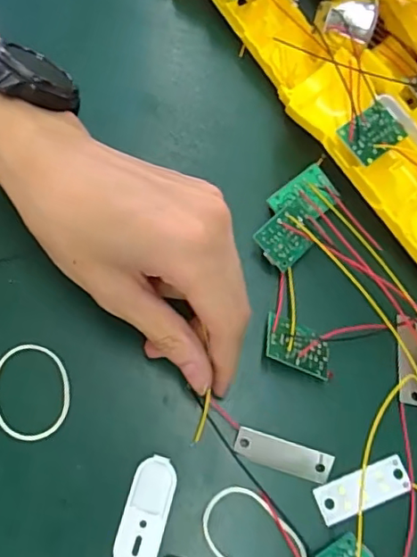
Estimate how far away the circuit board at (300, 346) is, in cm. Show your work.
Edge pixels: (265, 334), (328, 361)
Actual size ≈ 3.5 cm
Size in pixels = √((328 - 265)² + (361 - 334)²) = 69 px
Focal length ≈ 550 px
Depth = focal length × actual size / size in pixels = 550 × 3.5 / 69 = 27.9 cm
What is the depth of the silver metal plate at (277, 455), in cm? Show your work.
Edge pixels: (235, 440), (330, 471)
Actual size ≈ 4.9 cm
Size in pixels = √((330 - 235)² + (471 - 440)²) = 100 px
Depth = focal length × actual size / size in pixels = 550 × 4.9 / 100 = 26.9 cm
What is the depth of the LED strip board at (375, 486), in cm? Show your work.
Edge pixels: (318, 509), (406, 471)
Actual size ≈ 4.5 cm
Size in pixels = √((406 - 318)² + (509 - 471)²) = 96 px
Depth = focal length × actual size / size in pixels = 550 × 4.5 / 96 = 25.8 cm
